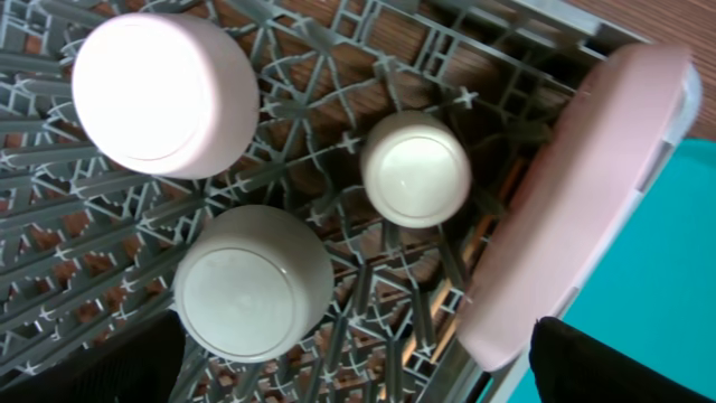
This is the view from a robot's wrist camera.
1. What is the projected distance from the fingertips to the small cup located at (165, 88) along the approach direction?
158 mm
2. how much left or right till im lined up with the small cup located at (165, 88)
118 mm to the left
3. The small cup located at (165, 88): how far above or below the gripper axis, as the wrist camera sees it?
37 mm up
